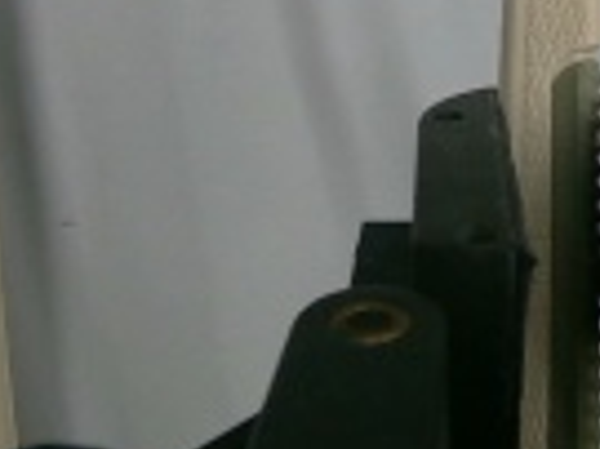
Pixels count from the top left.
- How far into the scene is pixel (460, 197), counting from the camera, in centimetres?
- Around 8.0 centimetres.
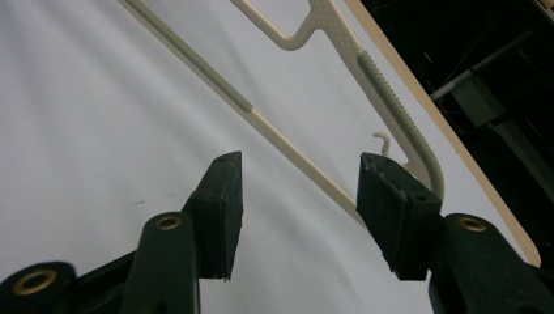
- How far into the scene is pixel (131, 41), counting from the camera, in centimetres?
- Around 22.0 centimetres.
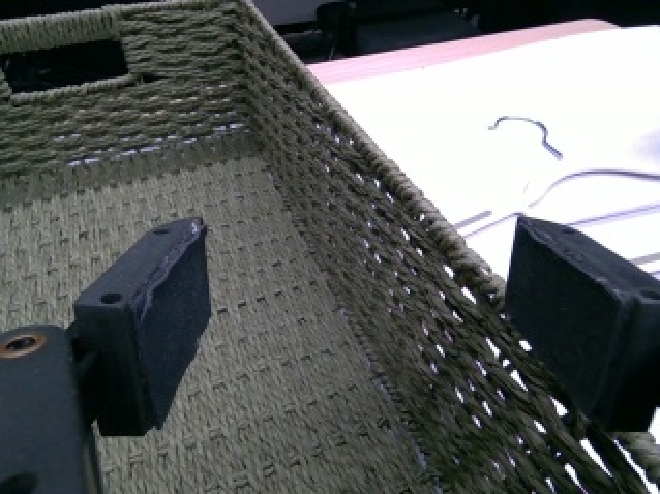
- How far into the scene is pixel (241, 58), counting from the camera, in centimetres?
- Around 35.7 centimetres.
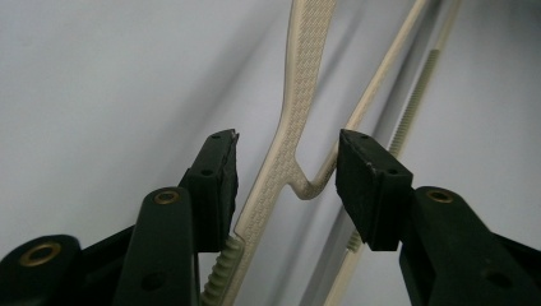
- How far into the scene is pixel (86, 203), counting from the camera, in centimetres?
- Around 13.1 centimetres.
